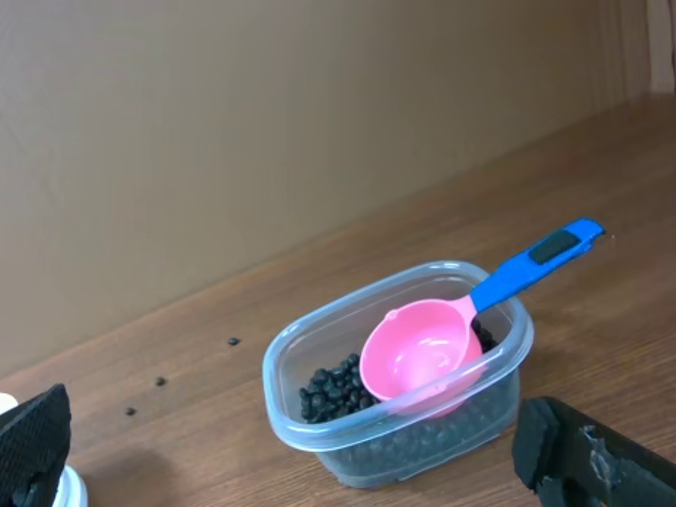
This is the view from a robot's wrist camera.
Projected onto the approach axis, the distance from the fingertips to the scoop @ [423, 341] comes to 7 inches.
In the pointing direction, the distance still to close between the jaws and the handle @ [564, 245] is 6 inches.
The lateral shift required before the jaws line up with the scoop @ [423, 341] is 3 inches right.
Measured sideways from the fingers, the position of the handle @ [564, 245] is 6 inches right.
